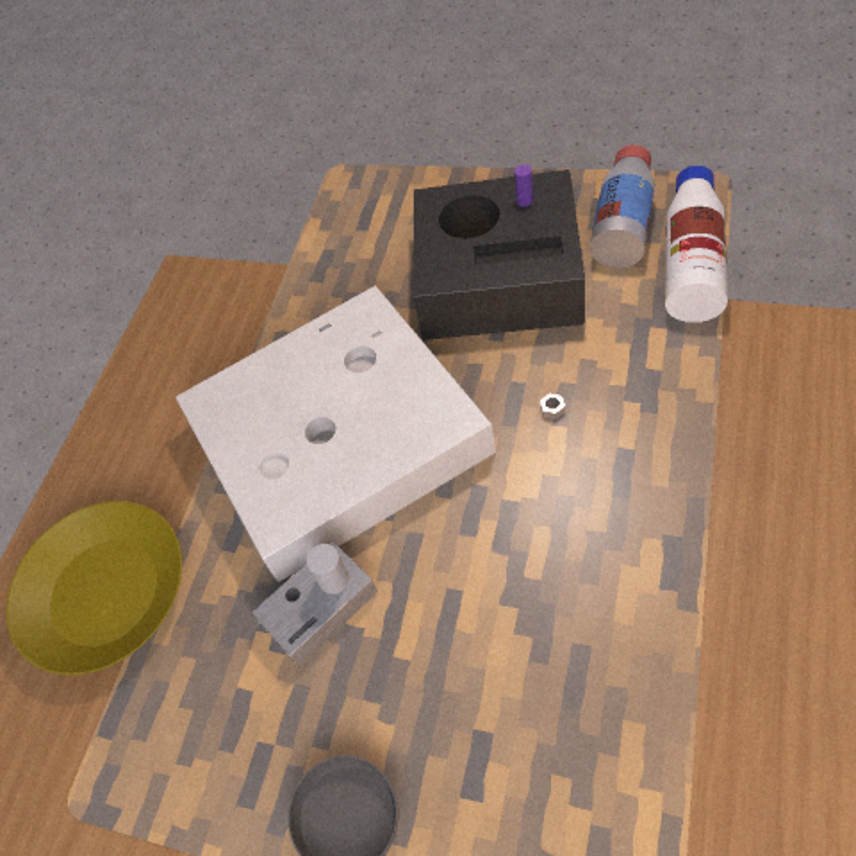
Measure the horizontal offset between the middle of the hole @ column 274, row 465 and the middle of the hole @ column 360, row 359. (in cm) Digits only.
10.8
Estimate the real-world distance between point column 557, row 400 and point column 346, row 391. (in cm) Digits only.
15.7
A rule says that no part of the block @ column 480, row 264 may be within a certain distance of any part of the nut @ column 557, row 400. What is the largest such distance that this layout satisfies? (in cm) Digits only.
7.0
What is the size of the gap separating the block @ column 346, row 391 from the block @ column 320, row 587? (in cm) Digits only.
0.5
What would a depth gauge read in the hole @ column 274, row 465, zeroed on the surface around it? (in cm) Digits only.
0.4
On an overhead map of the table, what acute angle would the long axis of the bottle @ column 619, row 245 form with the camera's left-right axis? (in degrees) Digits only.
76
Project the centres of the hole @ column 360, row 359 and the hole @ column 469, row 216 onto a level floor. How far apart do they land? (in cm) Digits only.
15.3
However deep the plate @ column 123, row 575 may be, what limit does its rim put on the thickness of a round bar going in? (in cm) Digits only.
13.1
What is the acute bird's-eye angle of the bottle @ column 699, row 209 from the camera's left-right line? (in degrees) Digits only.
81
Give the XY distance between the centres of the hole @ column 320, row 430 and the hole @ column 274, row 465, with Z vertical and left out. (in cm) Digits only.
4.2
